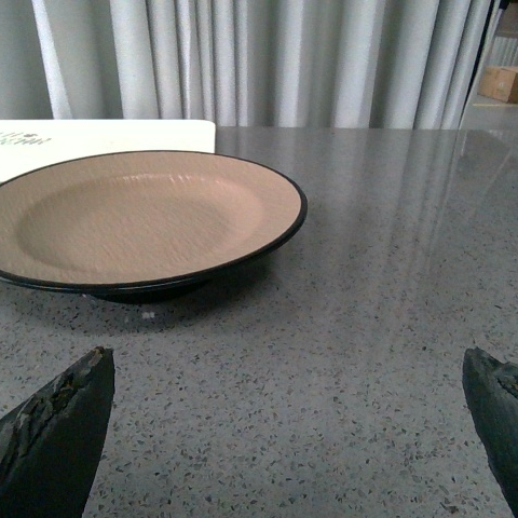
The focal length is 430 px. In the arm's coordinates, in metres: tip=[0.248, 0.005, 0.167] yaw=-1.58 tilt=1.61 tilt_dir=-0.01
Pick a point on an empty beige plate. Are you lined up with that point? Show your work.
Empty beige plate: at (131, 216)
Going straight down, the gripper lands: below the picture
Error right in the picture ~ -0.098 m
Error up in the picture ~ 0.231 m
Picture right, in the arm's axes = (cos(yaw), sin(yaw)) = (cos(-1.58), sin(-1.58)) = (-0.009, -1.000)
Picture up, in the arm's axes = (-sin(yaw), cos(yaw)) = (1.000, -0.009)
Move = error right * picture right + error up * picture up = -0.098 * (-0.009, -1.000) + 0.231 * (1.000, -0.009) = (0.232, 0.096) m
Target = tip + move = (0.248, 0.005) + (0.232, 0.096) = (0.480, 0.101) m
Length of the move = sqrt(0.232**2 + 0.096**2) = 0.251 m
Lined up (within 0.02 m)? 0.251 >= 0.02, so no
